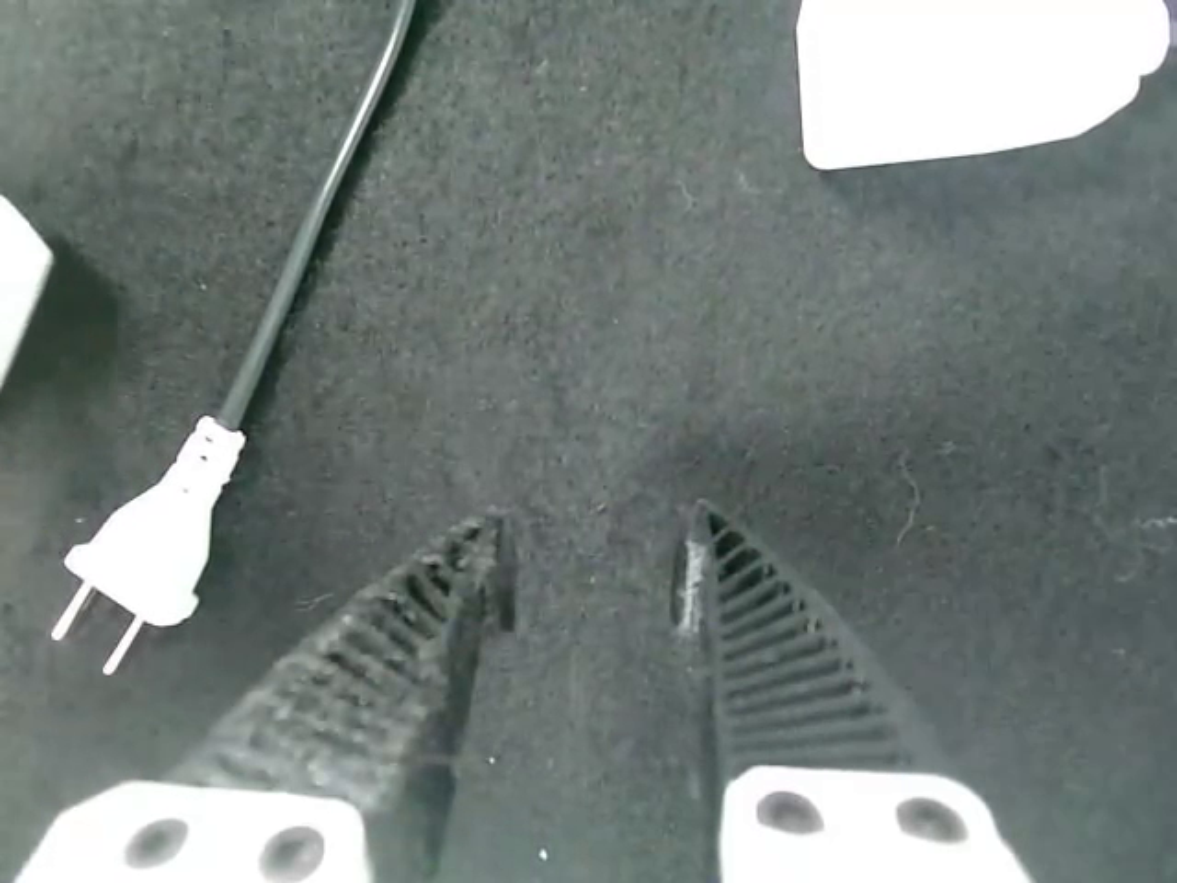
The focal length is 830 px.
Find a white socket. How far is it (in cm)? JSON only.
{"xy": [959, 74], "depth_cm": 14.1}
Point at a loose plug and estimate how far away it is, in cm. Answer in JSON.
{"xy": [155, 552], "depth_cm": 15.9}
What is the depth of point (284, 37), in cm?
16.0
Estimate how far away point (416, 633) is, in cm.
10.1
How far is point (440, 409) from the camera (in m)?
0.160
